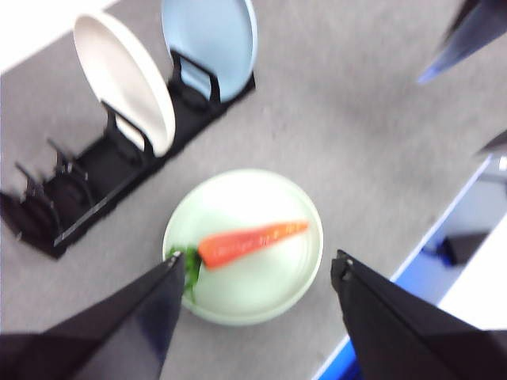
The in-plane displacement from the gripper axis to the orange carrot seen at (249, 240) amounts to 1.2 cm to the left and 14.5 cm down.
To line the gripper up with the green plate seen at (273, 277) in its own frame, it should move 1.8 cm to the right and 18.6 cm down.
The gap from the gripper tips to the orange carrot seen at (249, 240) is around 32.1 cm.
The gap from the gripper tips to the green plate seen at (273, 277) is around 32.4 cm.
